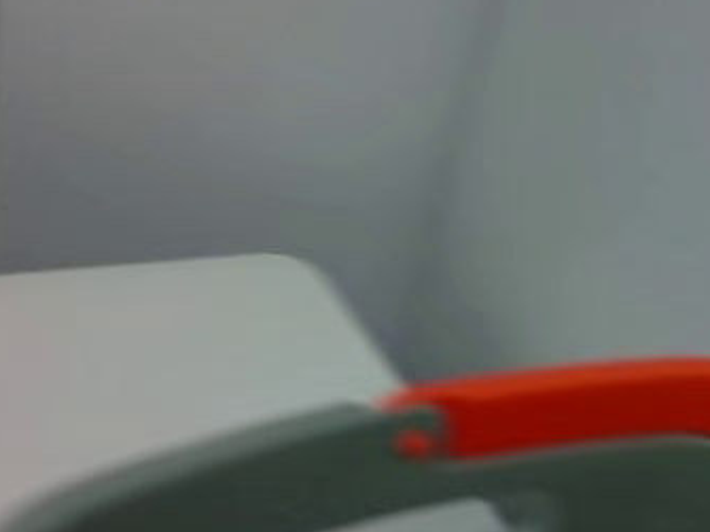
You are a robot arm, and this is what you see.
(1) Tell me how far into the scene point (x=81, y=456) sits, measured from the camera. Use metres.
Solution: Estimated at 0.579 m.
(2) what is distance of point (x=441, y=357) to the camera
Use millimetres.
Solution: It's 778 mm away.
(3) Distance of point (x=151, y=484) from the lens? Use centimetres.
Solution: 29.7 cm.
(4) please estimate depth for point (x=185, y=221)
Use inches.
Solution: 30.9 in, roughly.
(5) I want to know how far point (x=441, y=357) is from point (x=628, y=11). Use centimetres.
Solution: Close to 26.9 cm.
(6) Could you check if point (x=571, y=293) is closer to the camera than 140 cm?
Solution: Yes.
